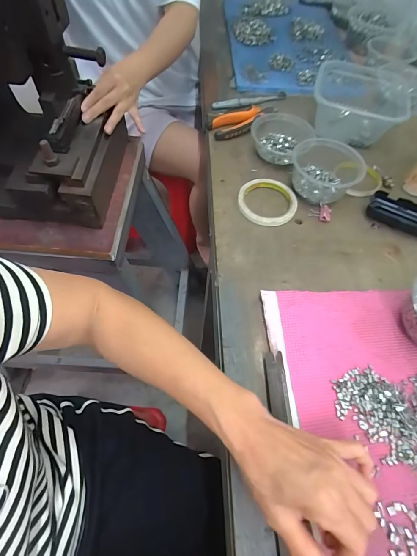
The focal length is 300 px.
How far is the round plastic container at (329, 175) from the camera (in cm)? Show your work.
Edges: (292, 170), (366, 170)
Actual size ≈ 12.9 cm
Size in pixels = 366 - 292 = 74 px
Depth = focal length × actual size / size in pixels = 300 × 12.9 / 74 = 52.3 cm
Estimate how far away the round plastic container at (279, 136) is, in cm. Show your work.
Edges: (251, 135), (314, 135)
Actual size ≈ 11.7 cm
Size in pixels = 314 - 251 = 63 px
Depth = focal length × actual size / size in pixels = 300 × 11.7 / 63 = 55.7 cm
